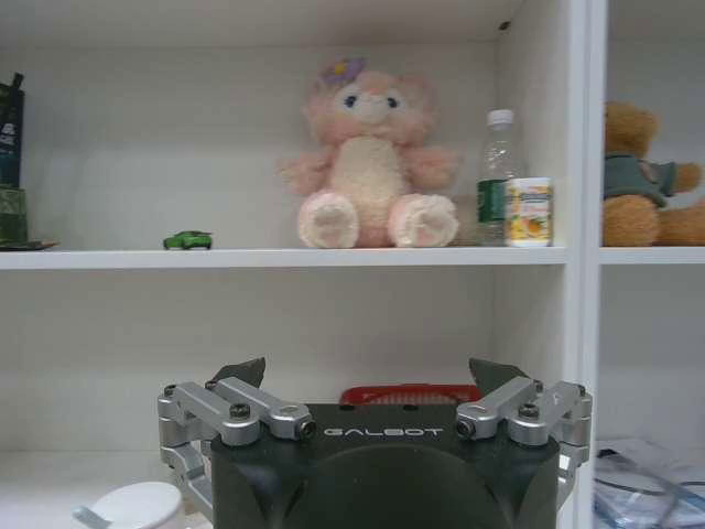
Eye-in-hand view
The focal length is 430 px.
Prompt: Which one is more in the foreground, the pink plush toy at (371, 160) or the spot at (177, 126)? Reply in plain English.
Response: Of the spot at (177, 126) and the pink plush toy at (371, 160), the one nearer the lens is the pink plush toy at (371, 160).

Prompt: what is distance of the spot at (453, 20) to the camera
Reply in plain English.
Response: The spot at (453, 20) sits 61.9 cm from the camera.

Prompt: Can you tell how far the spot at (282, 360) is from the camera? Reply in plain English.
Response: The spot at (282, 360) has a depth from the camera of 72.4 cm.

Prompt: The pink plush toy at (371, 160) and the spot at (371, 341): distance? Reply in plain English.
Response: The 3D distance between the pink plush toy at (371, 160) and the spot at (371, 341) comes to 30.4 cm.

Prompt: What's the depth of the spot at (613, 282) in this frame? Reply in plain English.
Response: From the lens, the spot at (613, 282) is about 71.1 cm away.

Prompt: distance from the spot at (282, 360) to the spot at (177, 126)? Reply in plain English.
Response: From the spot at (282, 360) to the spot at (177, 126) it is 42.2 cm.

